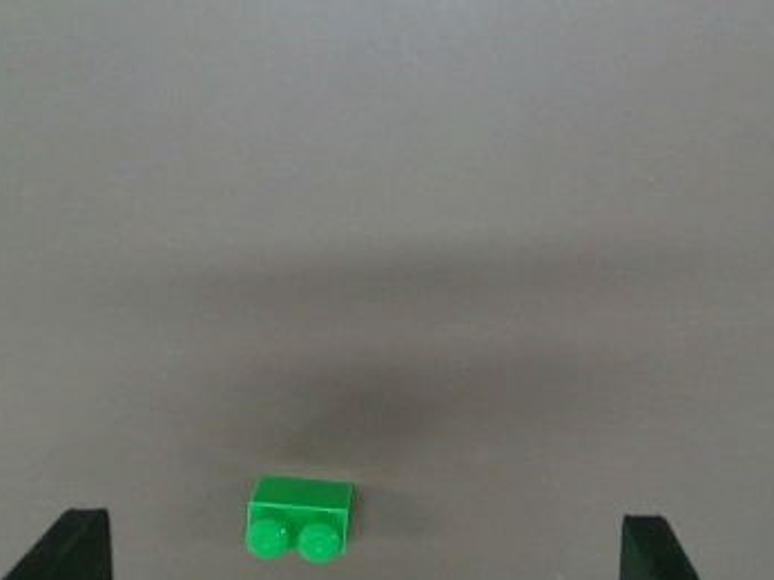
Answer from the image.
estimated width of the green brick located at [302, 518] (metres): 0.064
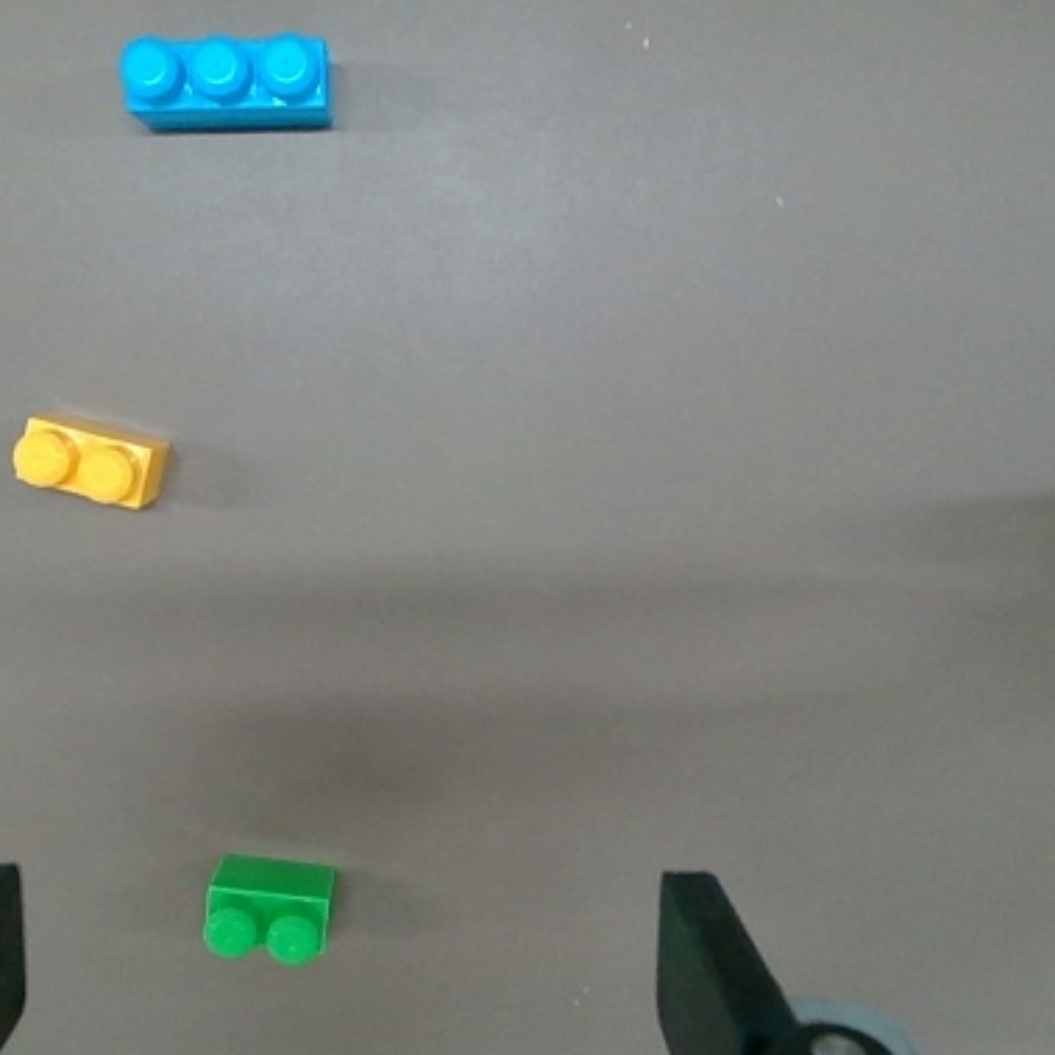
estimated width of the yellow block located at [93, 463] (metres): 0.036
